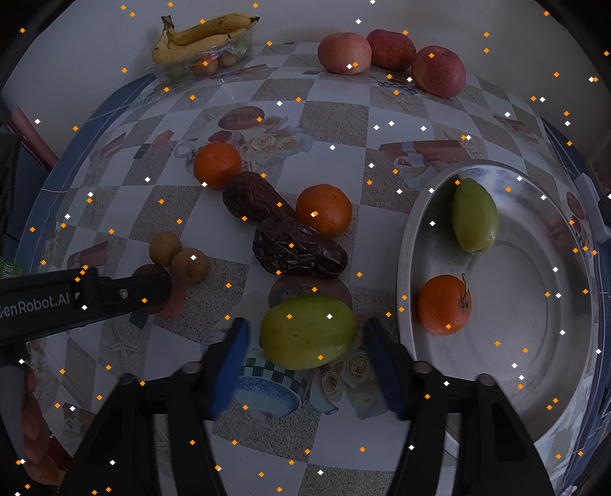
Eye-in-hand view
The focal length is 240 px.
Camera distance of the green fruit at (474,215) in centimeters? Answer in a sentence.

In this image, the depth of the green fruit at (474,215) is roughly 12.1cm.

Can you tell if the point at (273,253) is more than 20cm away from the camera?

no

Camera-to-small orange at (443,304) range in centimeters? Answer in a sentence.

Relative to the camera, the small orange at (443,304) sits at a depth of 10.9cm.

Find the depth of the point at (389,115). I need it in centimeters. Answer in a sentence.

The point at (389,115) lies at roughly 19.0cm from the camera.

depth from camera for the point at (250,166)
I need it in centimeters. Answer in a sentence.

Relative to the camera, the point at (250,166) sits at a depth of 18.5cm.

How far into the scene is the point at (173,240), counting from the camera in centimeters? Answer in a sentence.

The camera is separated from the point at (173,240) by 14.6cm.

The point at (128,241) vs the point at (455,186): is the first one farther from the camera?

yes

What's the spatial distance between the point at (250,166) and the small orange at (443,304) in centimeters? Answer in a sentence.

As the crow flies, the point at (250,166) to the small orange at (443,304) is 17.8cm.

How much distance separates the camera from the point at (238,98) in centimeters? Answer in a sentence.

The point at (238,98) is at a depth of 22.3cm.

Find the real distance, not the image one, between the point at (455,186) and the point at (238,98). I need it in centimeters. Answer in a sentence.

The segment joining the point at (455,186) and the point at (238,98) has a length of 25.0cm.

